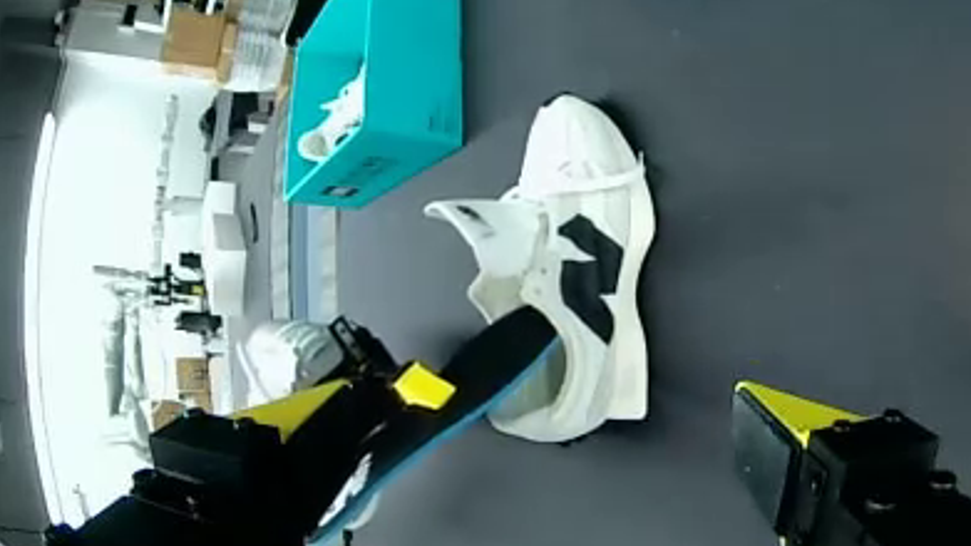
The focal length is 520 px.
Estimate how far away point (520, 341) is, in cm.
37.5
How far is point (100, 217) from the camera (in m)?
3.137
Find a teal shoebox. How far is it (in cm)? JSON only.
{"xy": [388, 26], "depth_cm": 60.3}
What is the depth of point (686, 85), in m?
0.408
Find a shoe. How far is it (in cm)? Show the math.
Position in the image: (557, 246)
Endpoints: (470, 298), (648, 243)
Size in the image = √((648 - 470)² + (298 - 243)²) = 186 px
True size ≈ 14.7 cm
Distance = focal length · true size / size in the image = 520 · 14.7 / 186 = 41.1 cm
